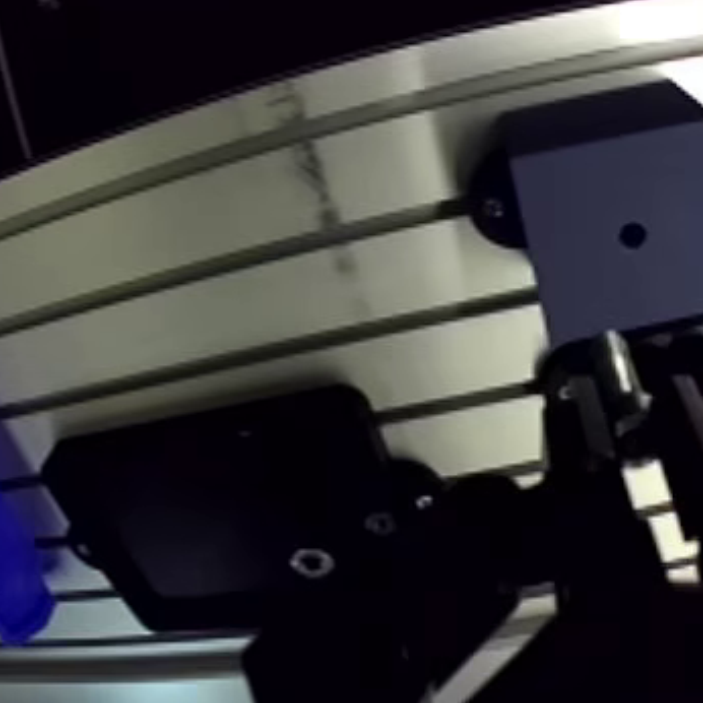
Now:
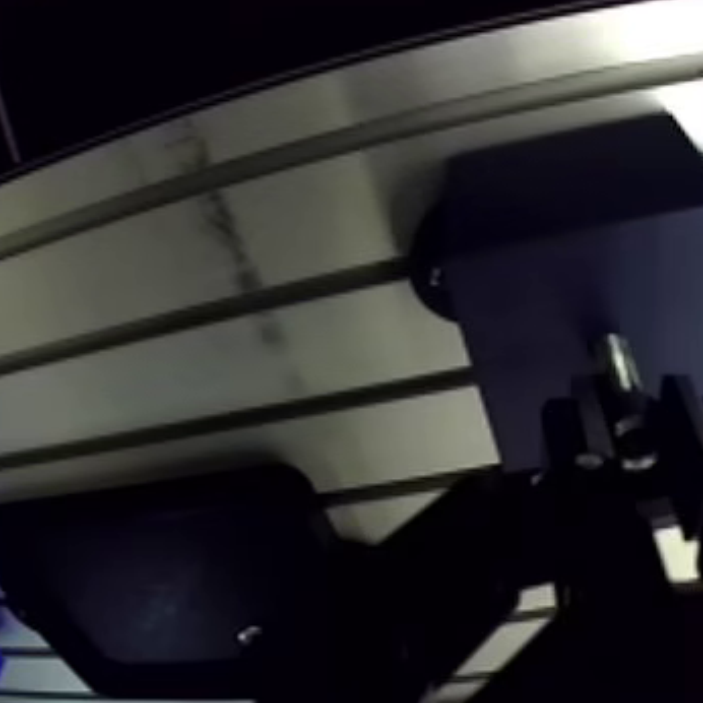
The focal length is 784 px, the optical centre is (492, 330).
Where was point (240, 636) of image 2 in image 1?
[292, 562]
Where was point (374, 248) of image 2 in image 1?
[438, 190]
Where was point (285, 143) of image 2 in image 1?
[369, 102]
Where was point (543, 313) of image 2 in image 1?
[585, 217]
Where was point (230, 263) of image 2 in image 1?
[315, 202]
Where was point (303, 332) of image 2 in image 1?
[373, 262]
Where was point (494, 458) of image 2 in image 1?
[528, 376]
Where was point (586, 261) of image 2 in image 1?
[616, 176]
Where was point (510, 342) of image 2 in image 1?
[560, 240]
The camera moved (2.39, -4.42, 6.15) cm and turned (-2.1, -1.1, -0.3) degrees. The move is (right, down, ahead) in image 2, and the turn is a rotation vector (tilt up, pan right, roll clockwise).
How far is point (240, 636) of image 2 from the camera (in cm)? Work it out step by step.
Match in image 1: (292, 562)
Lens distortion: too large to triangulate
Depth by eye ≈ 37.3 cm
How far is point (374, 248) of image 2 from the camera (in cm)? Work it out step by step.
Match in image 1: (438, 190)
Lens distortion: small
Without the rotation = (438, 190) rotated by (2.1, 1.1, 0.3) degrees = (454, 160)
Disparity in y = 160 - 248 = -88 px
Pixels from centre = 160 - 330 = -170 px
Depth = (focal length · move down - pixels from centre · move ahead) / disparity = (784 · (-4.42) - (-170) · 6.15) / (-88) = (-3465.28 - (-1045.5)) / (-88) = -2419.78 / (-88) = 27.5 cm
